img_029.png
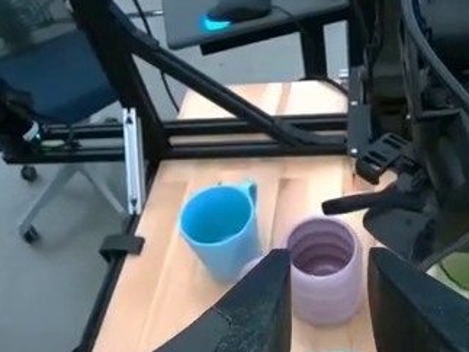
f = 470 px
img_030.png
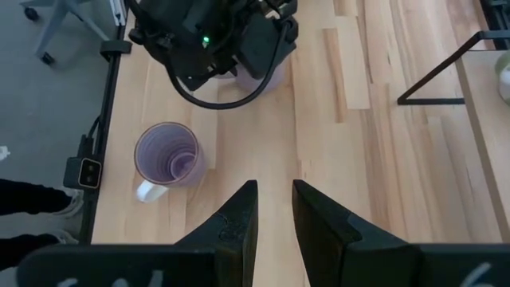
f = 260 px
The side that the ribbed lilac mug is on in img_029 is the right.
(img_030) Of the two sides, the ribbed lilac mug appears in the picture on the left.
